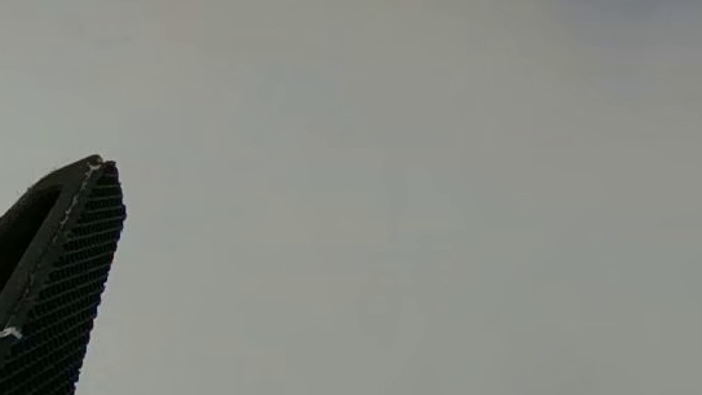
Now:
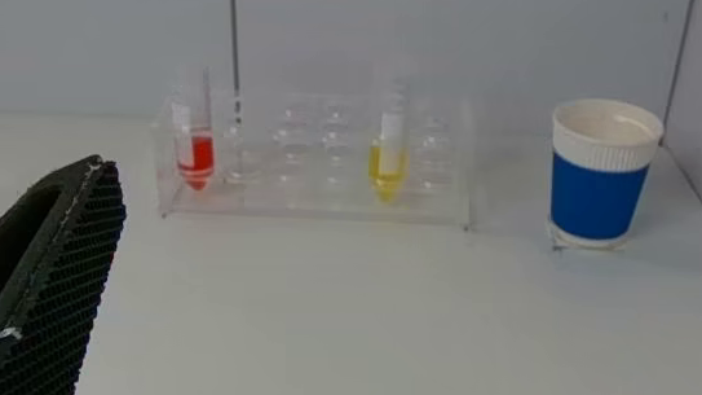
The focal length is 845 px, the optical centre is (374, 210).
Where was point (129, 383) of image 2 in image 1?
[68, 122]
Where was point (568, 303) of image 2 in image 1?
[595, 35]
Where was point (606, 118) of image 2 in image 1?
out of view
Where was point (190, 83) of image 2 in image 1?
out of view
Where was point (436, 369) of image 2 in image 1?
[440, 100]
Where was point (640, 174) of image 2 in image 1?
out of view
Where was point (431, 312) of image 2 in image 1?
[432, 46]
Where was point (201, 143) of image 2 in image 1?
out of view
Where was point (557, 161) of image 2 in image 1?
out of view
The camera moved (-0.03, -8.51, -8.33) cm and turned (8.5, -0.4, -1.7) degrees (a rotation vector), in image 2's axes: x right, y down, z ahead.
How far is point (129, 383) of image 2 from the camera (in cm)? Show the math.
In image 1: (68, 122)
Lens distortion: small
Corrected for the turn = (68, 122) rotated by (-8.5, 0.4, 1.7) degrees = (77, 239)
Disparity in y = 239 - 383 = -144 px
Pixels from centre = 239 - 210 = 29 px
Depth = (focal length * move down - pixels from centre * move ahead) / disparity = (845 * (-8.51) - 29 * (-8.33)) / (-144) = (-7190.95 - (-241.57)) / (-144) = -6949.38 / (-144) = 48.3 cm
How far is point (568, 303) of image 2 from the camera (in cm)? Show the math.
In image 1: (595, 35)
Lens distortion: small
Corrected for the turn = (595, 35) rotated by (-8.5, 0.4, 1.7) degrees = (600, 169)
Disparity in y = 169 - 303 = -134 px
Pixels from centre = 169 - 210 = -41 px
Depth = (focal length * move down - pixels from centre * move ahead) / disparity = (845 * (-8.51) - (-41) * (-8.33)) / (-134) = (-7190.95 - 341.53) / (-134) = -7532.48 / (-134) = 56.2 cm
